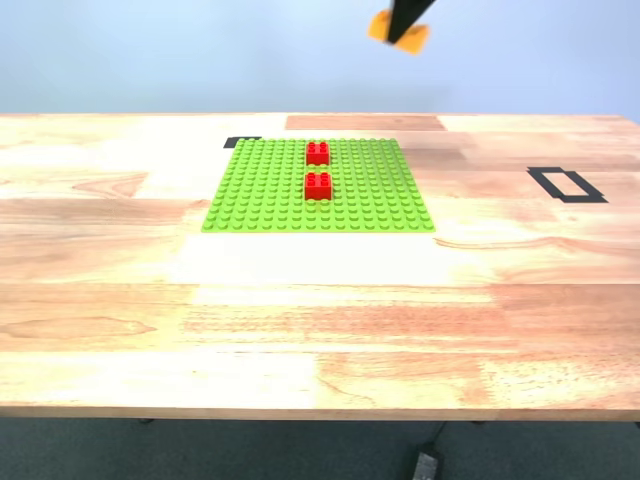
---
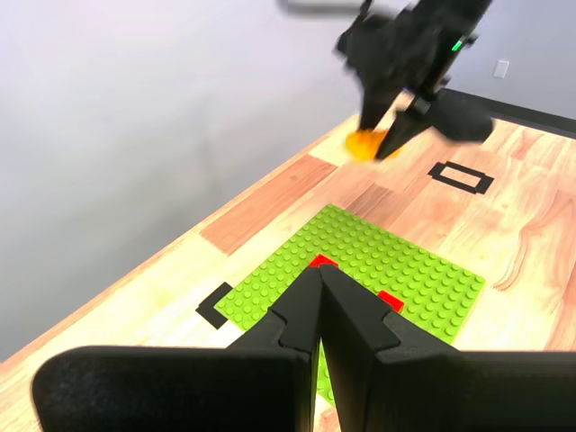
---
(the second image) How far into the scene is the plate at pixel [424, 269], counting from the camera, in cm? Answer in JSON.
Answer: {"result_cm": 47.9}
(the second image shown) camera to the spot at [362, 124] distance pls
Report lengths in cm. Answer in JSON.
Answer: {"result_cm": 41.0}
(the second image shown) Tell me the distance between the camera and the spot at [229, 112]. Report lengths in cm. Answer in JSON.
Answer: {"result_cm": 122.2}
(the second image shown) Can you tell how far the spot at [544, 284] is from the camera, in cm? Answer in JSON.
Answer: {"result_cm": 45.3}
